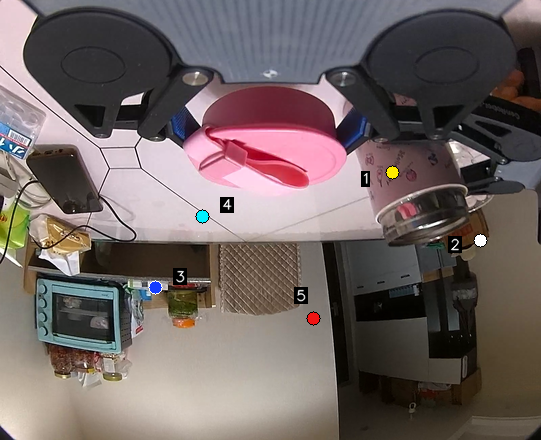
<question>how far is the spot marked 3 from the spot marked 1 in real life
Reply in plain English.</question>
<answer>The distance separating the spot marked 1 and the spot marked 3 is roughly 98.4 centimetres.</answer>
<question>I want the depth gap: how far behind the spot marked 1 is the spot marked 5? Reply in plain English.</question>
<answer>How much farther the spot marked 5 is than the spot marked 1 from the camera: 123.4 centimetres.</answer>
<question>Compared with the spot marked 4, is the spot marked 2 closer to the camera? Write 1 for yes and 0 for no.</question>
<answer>0</answer>
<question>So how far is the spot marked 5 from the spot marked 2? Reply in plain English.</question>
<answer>The distance separating the spot marked 5 and the spot marked 2 is roughly 150.3 centimetres.</answer>
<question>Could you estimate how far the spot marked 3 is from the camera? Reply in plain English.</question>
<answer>Looking through the camera, the spot marked 3 is about 91.0 centimetres away.</answer>
